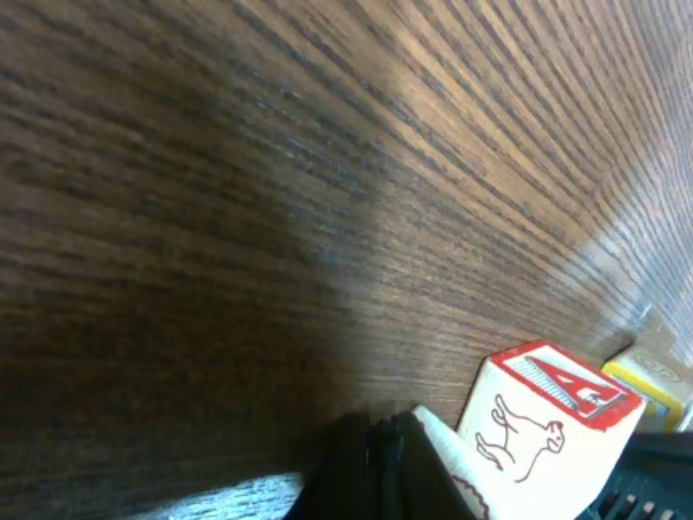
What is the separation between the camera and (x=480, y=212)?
0.303 ft

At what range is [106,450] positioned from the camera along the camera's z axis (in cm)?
6.4

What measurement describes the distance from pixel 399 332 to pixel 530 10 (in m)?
0.057

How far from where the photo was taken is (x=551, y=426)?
10.6 centimetres

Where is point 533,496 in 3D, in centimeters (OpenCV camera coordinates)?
(4.0, 5.1, 10.8)

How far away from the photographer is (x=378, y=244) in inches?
3.10

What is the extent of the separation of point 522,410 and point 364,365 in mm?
44

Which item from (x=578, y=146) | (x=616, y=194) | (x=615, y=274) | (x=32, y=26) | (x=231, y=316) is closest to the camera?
(x=32, y=26)

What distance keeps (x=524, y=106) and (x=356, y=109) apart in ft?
0.123

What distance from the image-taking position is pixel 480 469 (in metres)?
0.097

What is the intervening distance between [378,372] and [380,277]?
2.0cm

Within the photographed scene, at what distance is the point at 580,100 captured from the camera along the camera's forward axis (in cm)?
9.8

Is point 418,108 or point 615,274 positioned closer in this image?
point 418,108

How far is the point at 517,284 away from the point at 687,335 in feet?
0.716

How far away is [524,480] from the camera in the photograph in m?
0.110

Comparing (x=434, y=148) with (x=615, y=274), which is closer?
(x=434, y=148)

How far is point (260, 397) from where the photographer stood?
0.077 meters

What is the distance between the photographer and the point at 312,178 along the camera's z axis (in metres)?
0.066

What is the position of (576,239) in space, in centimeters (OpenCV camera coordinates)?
(5.7, -0.5, 12.3)

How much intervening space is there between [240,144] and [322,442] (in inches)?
2.22

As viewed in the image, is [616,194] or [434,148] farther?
[616,194]

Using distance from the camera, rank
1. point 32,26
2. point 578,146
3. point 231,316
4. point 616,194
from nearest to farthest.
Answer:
point 32,26
point 231,316
point 578,146
point 616,194

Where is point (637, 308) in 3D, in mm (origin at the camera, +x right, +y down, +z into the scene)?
(107, 18, 183)
